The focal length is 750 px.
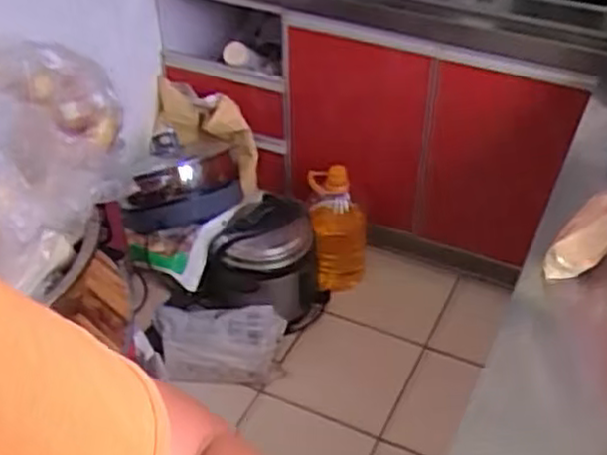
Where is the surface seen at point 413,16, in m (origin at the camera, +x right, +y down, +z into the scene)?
(0.209, -0.400, 1.409)

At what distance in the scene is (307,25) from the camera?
1522 millimetres

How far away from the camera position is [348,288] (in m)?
1.92

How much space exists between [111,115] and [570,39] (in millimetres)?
864

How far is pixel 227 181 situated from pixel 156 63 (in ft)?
1.05

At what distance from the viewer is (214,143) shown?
184.7 centimetres

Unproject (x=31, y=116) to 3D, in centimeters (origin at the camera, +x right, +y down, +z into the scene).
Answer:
(-40.1, -16.3, 112.0)

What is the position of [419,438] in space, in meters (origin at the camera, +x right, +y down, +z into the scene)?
(0.262, 0.475, 1.674)

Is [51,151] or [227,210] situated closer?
[51,151]

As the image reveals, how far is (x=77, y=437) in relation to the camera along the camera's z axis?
277mm

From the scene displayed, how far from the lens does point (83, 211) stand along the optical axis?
1.10 metres

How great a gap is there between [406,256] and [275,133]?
48.8cm

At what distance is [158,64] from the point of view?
5.747 feet

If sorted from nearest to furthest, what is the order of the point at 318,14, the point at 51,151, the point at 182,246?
the point at 51,151 → the point at 318,14 → the point at 182,246

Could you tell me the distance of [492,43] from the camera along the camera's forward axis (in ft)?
4.64

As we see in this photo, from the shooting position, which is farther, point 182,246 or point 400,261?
point 400,261

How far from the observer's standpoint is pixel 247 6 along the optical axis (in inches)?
61.33

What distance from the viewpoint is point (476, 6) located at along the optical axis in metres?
1.47

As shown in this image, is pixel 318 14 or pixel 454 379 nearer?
pixel 318 14

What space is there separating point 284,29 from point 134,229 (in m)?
0.56

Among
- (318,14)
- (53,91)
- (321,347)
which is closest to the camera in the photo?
(53,91)

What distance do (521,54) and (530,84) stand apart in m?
0.10

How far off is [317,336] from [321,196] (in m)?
0.34
